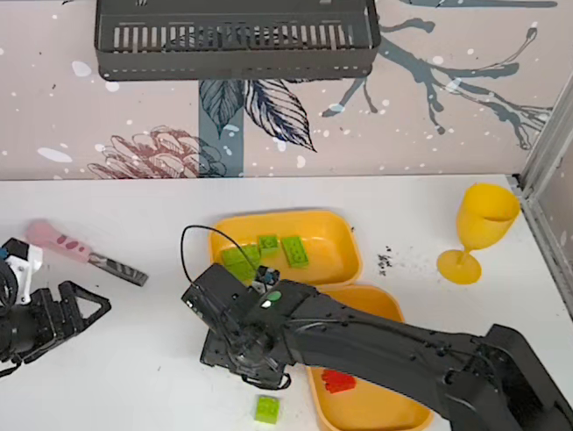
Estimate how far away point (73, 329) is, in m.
0.756
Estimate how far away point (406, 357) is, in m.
0.552
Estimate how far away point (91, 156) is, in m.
1.252
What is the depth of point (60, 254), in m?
1.126
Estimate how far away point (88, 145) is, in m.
1.239
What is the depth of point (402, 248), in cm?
115.4
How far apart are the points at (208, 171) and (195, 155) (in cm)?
4.6
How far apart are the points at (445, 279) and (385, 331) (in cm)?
57.6
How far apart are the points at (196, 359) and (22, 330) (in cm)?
33.2
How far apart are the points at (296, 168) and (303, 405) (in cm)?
51.1
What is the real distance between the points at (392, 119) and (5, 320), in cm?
81.5
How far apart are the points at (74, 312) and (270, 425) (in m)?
0.352
